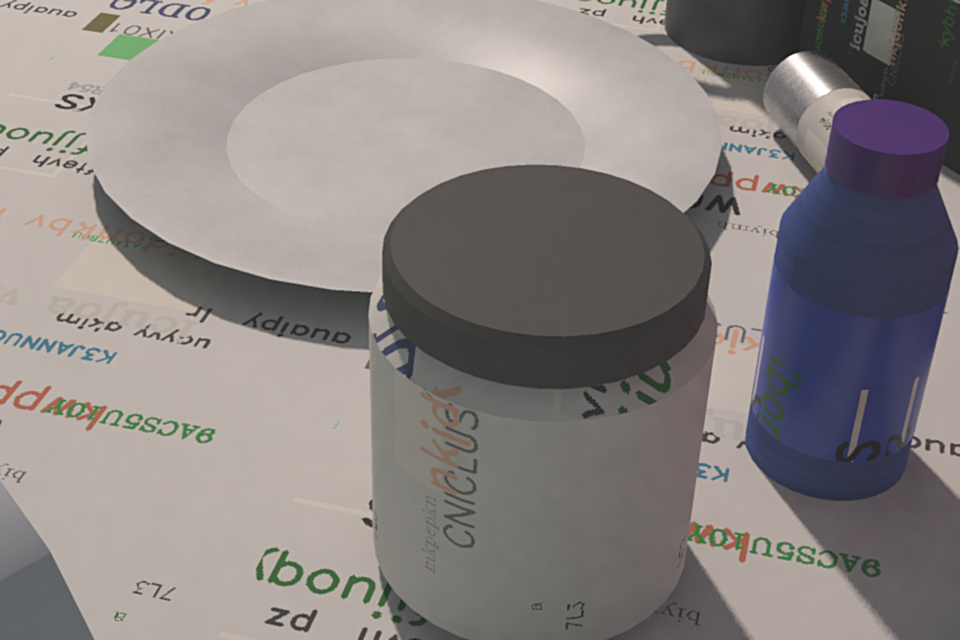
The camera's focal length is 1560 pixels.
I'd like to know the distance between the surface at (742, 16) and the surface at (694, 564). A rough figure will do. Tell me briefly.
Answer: Just about 314 millimetres.
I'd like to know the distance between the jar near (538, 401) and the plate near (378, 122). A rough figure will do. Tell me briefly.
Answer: Just about 292 millimetres.
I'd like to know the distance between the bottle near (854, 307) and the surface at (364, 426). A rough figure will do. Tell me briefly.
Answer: Just about 152 millimetres.
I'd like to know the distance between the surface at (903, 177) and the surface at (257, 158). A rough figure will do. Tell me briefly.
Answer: Just about 277 millimetres.
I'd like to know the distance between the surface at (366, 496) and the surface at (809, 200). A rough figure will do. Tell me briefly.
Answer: Just about 150 millimetres.
